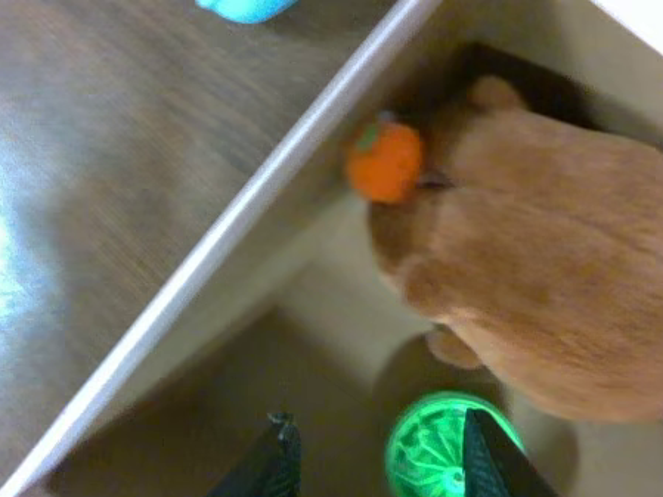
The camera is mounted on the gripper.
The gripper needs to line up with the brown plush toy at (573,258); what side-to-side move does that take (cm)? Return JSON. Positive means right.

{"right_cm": 4.5}

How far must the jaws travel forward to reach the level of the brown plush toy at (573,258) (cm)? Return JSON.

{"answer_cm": 2.4}

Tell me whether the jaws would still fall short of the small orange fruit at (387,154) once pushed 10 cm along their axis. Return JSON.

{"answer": false}

